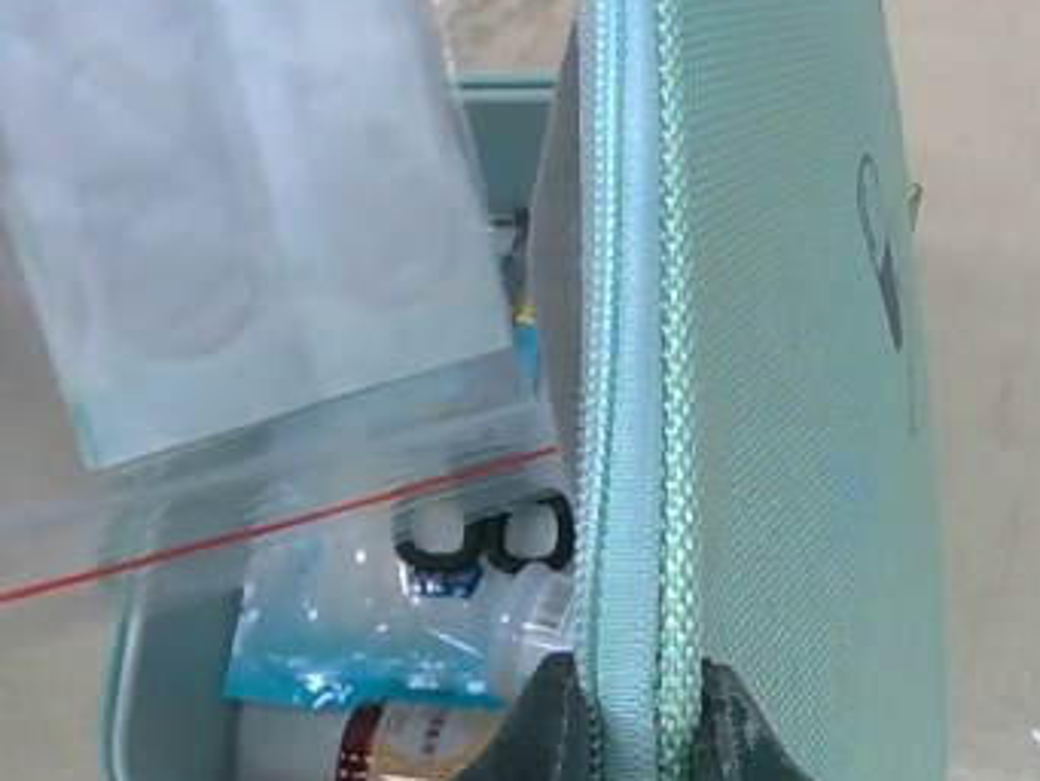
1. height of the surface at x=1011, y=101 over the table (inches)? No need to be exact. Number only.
0
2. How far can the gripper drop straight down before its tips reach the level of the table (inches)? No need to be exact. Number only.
10
